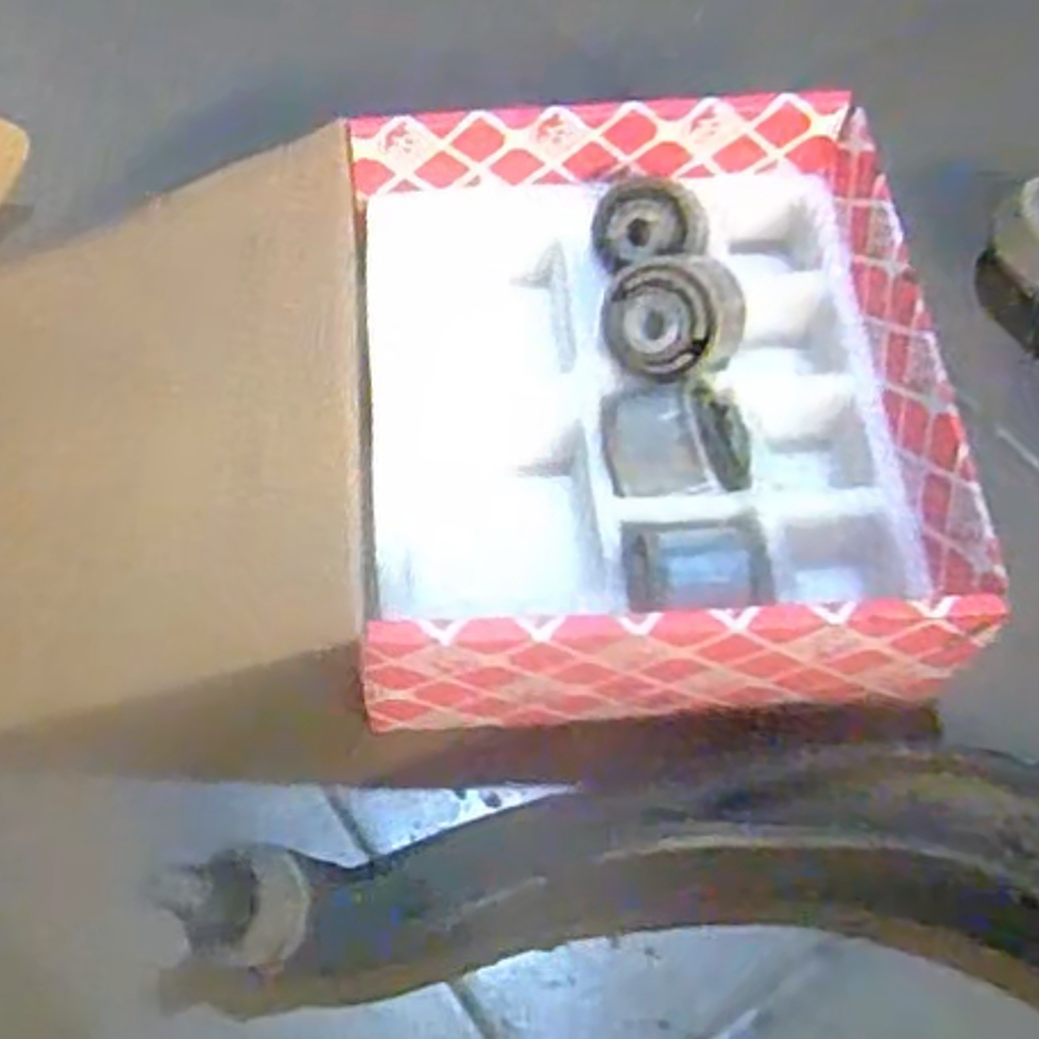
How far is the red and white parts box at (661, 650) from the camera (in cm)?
51.7
